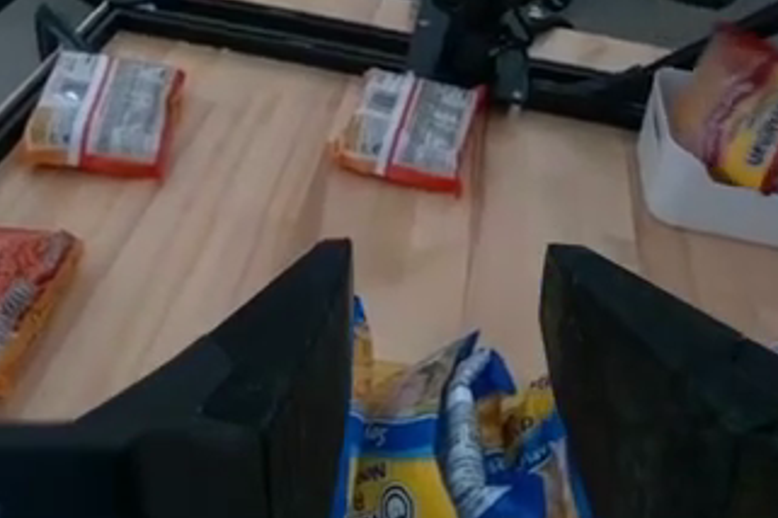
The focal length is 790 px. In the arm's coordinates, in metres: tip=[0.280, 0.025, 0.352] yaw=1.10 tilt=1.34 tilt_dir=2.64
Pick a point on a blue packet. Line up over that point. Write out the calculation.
Blue packet: pixel (442, 478)
Where the gripper would land: below the image
Gap right in the image ~ 0.043 m
Gap up in the image ~ 0.126 m
Image right, in the arm's axes = (cos(yaw), sin(yaw)) = (cos(1.10), sin(1.10)) = (0.454, 0.891)
Image up, in the arm's axes = (-sin(yaw), cos(yaw)) = (-0.891, 0.454)
Move = gap right * image right + gap up * image up = 0.043 * (0.454, 0.891) + 0.126 * (-0.891, 0.454) = (-0.093, 0.096) m
Goal = tip + move = (0.280, 0.025) + (-0.093, 0.096) = (0.187, 0.121) m
Distance to move = sqrt((-0.093)**2 + 0.096**2) = 0.134 m
Lined up before moving (within 0.02 m)? 0.134 >= 0.02, so no
